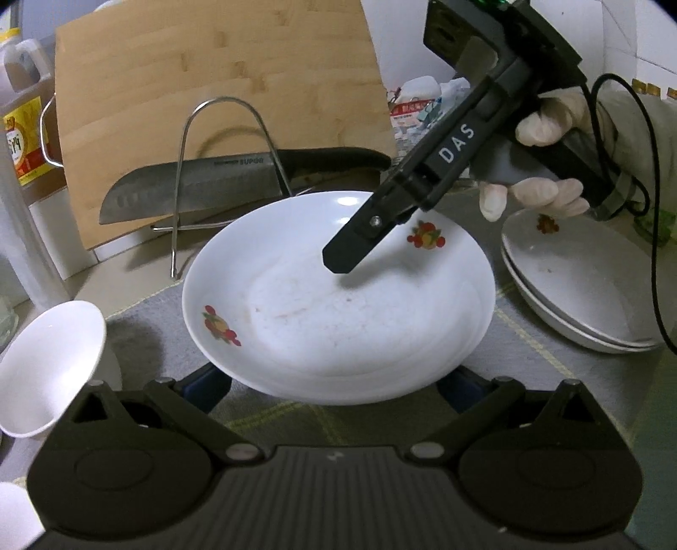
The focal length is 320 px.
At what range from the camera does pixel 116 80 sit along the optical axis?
19.3 cm

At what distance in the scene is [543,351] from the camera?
179 mm

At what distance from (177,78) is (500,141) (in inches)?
10.86

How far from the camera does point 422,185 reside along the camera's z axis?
115 millimetres

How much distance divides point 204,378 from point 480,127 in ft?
0.497

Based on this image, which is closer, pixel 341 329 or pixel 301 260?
pixel 341 329

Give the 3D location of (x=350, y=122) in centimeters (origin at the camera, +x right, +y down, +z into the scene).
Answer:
(1.6, -17.6, 31.4)

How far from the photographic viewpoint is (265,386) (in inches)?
4.54

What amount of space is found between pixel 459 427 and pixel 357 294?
12.0 centimetres

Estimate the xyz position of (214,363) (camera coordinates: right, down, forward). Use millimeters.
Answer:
(-49, 32, 117)

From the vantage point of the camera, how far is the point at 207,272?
0.568ft

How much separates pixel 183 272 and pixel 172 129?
13.7cm

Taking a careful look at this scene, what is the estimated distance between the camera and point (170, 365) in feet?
0.621

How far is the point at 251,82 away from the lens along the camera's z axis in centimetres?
25.6

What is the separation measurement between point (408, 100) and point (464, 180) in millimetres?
133

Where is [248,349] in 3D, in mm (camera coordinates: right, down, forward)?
(-44, 33, 152)

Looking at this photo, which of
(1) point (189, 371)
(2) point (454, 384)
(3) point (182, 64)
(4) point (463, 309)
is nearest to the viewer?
(2) point (454, 384)

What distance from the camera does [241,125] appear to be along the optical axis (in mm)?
264

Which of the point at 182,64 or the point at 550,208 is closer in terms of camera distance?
the point at 550,208

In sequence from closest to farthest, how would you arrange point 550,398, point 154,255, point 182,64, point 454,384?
point 550,398 → point 454,384 → point 182,64 → point 154,255

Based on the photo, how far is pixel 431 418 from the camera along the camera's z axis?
154mm

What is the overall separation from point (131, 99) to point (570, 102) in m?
0.342

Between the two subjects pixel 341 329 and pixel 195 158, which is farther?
pixel 195 158
